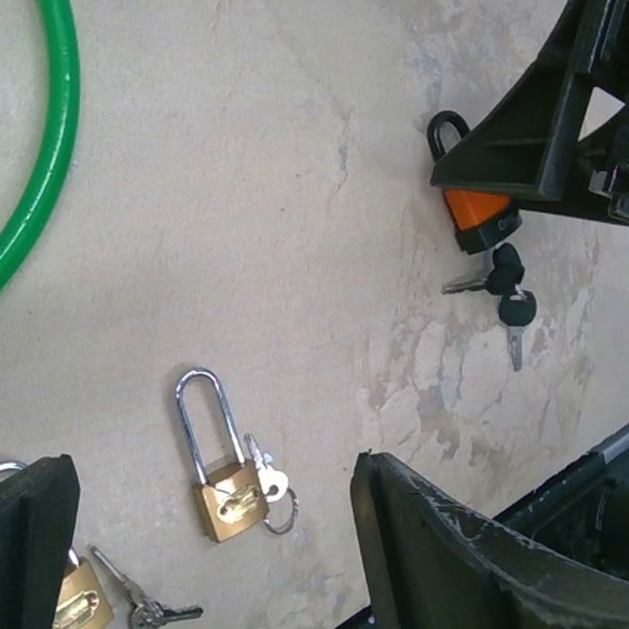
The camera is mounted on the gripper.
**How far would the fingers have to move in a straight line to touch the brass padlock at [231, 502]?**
Approx. 0.133 m

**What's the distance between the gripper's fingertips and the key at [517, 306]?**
Approx. 0.322 m

